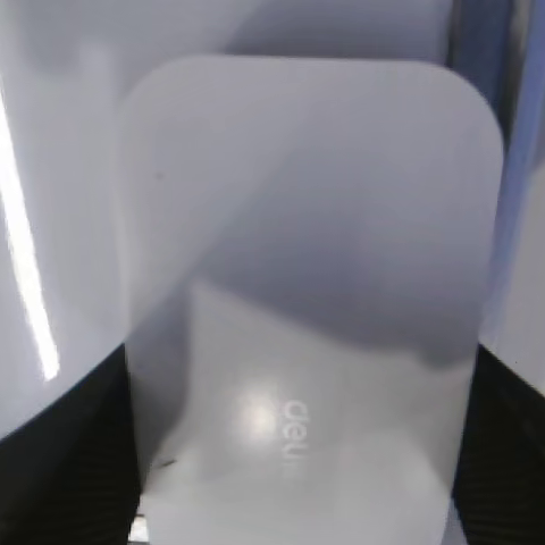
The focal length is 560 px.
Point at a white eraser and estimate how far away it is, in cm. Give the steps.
Position in the image: (309, 226)
Edges: (142, 300), (483, 300)
Size in pixels = 483 - 142 = 341 px
Actual size ≈ 5.7 cm
Distance from the camera = focal length × actual size / size in pixels = 560 × 5.7 / 341 = 9.4 cm
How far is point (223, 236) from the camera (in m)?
0.09
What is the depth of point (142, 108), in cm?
8.5
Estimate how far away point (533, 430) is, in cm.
8.0
